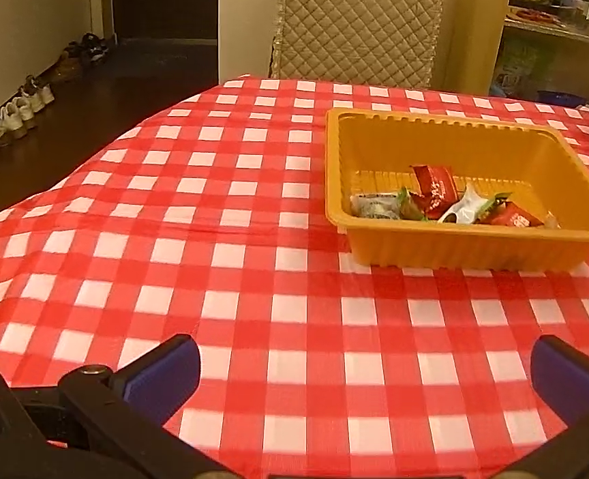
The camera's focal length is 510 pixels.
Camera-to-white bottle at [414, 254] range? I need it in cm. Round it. no white bottle in this image
For this photo, is pixel [384, 400] or the rectangular orange plastic tray at [585, 183] closer to the camera? pixel [384, 400]
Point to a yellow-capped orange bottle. not in this picture
